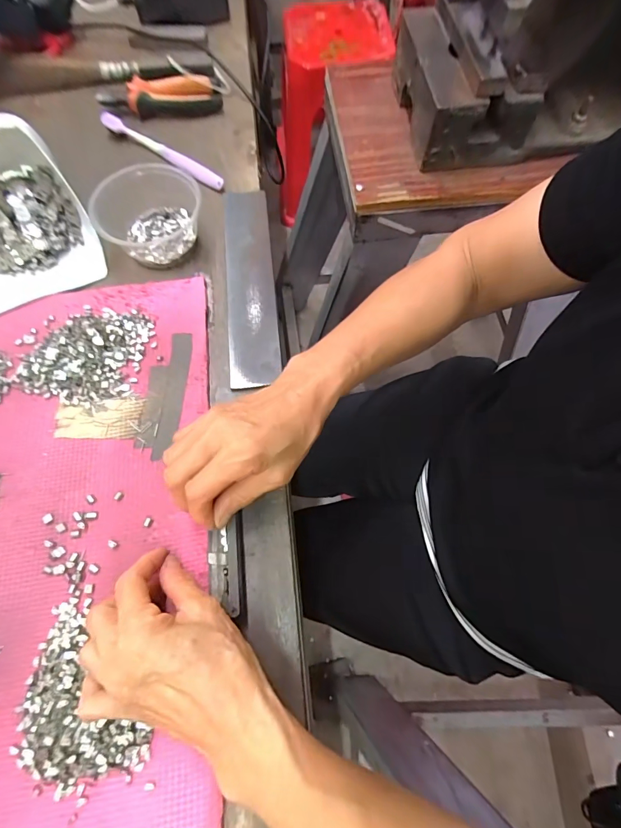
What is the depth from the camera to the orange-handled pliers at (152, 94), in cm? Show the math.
Edge pixels: (97, 99), (222, 95)
True span across the line of sight ≈ 16.0 cm
Span in pixels = √((222 - 97)² + (99 - 95)²) = 125 px
Focal length ≈ 390 px
Depth = focal length · true span / span in pixels = 390 · 16.0 / 125 = 49.9 cm
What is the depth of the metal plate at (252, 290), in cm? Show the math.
Edge pixels: (248, 191), (257, 389)
True span across the line of sight ≈ 20.7 cm
Span in pixels = √((257 - 248)² + (389 - 191)²) = 198 px
Depth = focal length · true span / span in pixels = 390 · 20.7 / 198 = 40.8 cm
